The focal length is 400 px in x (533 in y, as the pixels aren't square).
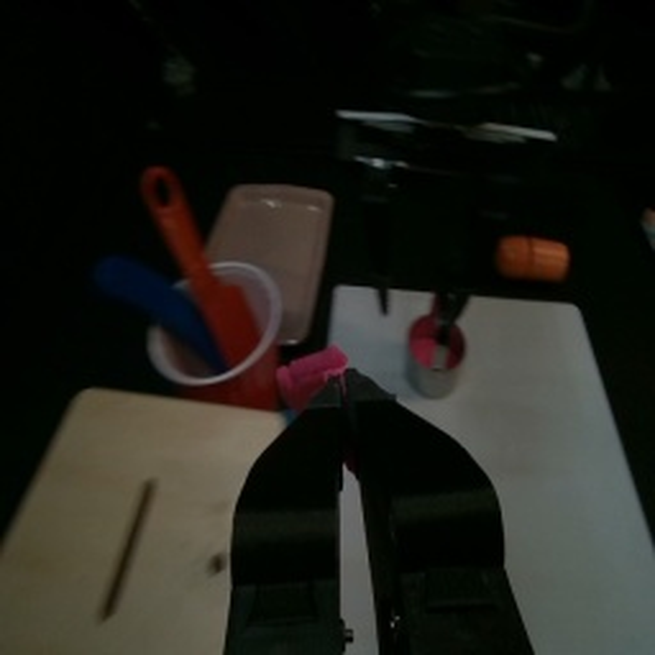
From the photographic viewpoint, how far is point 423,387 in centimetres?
36.9

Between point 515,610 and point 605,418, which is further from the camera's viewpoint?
point 605,418

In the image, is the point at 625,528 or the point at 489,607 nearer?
the point at 489,607

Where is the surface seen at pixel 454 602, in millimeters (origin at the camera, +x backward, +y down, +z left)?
(-67, 35, -22)

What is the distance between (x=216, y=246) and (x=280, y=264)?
3.37 inches

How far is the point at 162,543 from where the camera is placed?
240 mm

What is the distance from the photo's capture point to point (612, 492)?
32.7 cm

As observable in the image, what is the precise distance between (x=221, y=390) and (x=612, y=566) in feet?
1.021

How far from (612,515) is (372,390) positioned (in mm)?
306

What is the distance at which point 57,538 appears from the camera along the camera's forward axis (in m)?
0.245

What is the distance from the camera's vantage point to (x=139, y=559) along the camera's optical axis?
23.7cm

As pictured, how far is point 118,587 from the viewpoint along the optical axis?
0.753 feet

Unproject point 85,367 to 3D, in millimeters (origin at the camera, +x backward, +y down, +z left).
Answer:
(-414, 30, 252)

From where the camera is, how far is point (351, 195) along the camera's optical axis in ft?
1.737

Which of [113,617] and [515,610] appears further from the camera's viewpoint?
[113,617]

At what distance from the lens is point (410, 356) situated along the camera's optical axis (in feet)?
1.201

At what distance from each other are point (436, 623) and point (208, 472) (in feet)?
0.722
